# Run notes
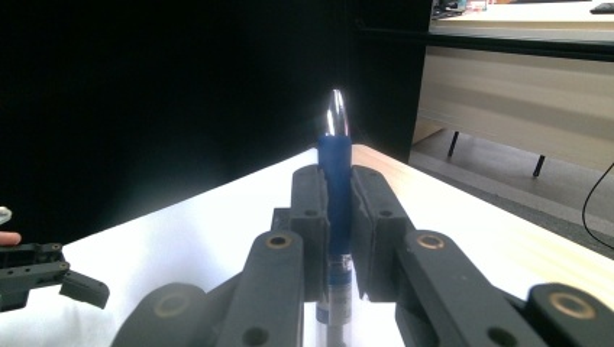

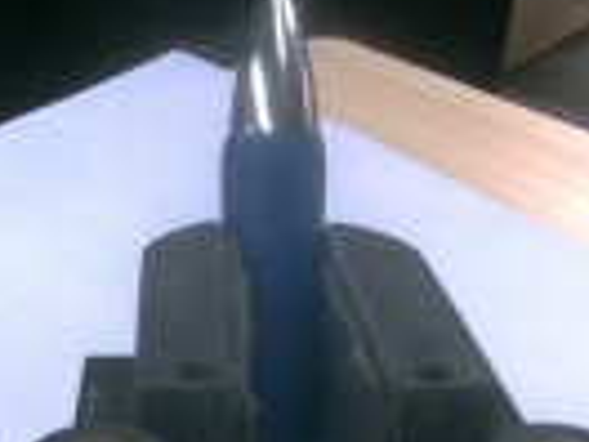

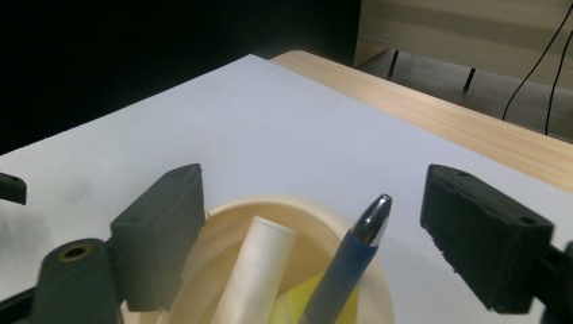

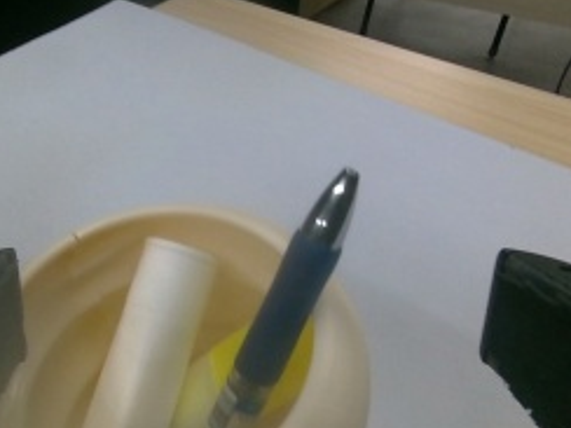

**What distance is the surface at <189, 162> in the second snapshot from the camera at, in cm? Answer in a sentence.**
The surface at <189, 162> in the second snapshot lies at roughly 43.5cm from the camera.

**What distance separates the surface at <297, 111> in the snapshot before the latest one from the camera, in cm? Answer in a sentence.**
From where the picture was taken, the surface at <297, 111> in the snapshot before the latest one is about 36.7cm away.

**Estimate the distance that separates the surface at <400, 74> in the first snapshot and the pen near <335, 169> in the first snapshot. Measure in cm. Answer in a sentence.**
The surface at <400, 74> in the first snapshot and the pen near <335, 169> in the first snapshot are 119.8cm apart.

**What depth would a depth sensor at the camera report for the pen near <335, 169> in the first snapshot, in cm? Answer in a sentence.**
The distance between the camera and the pen near <335, 169> in the first snapshot comes out to 9.0cm.

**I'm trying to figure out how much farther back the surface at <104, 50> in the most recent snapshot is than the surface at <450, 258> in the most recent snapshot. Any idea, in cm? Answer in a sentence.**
From the viewpoint, the surface at <104, 50> in the most recent snapshot is farther than the surface at <450, 258> in the most recent snapshot by approximately 17.0cm.

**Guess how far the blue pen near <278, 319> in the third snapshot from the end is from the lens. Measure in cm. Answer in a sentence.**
The depth of the blue pen near <278, 319> in the third snapshot from the end is 9.1cm.

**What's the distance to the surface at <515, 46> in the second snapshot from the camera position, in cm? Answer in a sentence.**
The picture puts the surface at <515, 46> in the second snapshot at a depth of 194.6cm.

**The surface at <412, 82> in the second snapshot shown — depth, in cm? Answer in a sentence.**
From the lens, the surface at <412, 82> in the second snapshot shown is about 52.8cm away.

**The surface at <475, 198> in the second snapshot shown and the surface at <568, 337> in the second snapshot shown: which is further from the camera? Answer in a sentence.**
For the surface at <475, 198> in the second snapshot shown versus the surface at <568, 337> in the second snapshot shown, the deeper object is the surface at <475, 198> in the second snapshot shown.

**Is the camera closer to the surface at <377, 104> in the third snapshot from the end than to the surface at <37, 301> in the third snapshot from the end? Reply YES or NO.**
NO

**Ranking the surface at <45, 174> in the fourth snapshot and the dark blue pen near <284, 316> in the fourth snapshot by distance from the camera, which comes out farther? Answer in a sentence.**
Comparing the surface at <45, 174> in the fourth snapshot with the dark blue pen near <284, 316> in the fourth snapshot, the object at greater depth is the surface at <45, 174> in the fourth snapshot.

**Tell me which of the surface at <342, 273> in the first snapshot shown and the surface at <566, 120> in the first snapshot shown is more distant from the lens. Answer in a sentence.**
Of the surface at <342, 273> in the first snapshot shown and the surface at <566, 120> in the first snapshot shown, the one farther from the camera is the surface at <566, 120> in the first snapshot shown.

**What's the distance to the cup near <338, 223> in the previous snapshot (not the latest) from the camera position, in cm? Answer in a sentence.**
The picture puts the cup near <338, 223> in the previous snapshot (not the latest) at a depth of 12.4cm.

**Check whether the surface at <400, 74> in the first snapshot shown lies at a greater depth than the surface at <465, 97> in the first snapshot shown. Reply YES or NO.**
NO

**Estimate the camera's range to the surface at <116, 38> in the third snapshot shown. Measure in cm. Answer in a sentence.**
The distance between the camera and the surface at <116, 38> in the third snapshot shown comes out to 64.1cm.

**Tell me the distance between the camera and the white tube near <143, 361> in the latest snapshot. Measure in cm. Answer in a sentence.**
The camera sees the white tube near <143, 361> in the latest snapshot at a depth of 14.1cm.

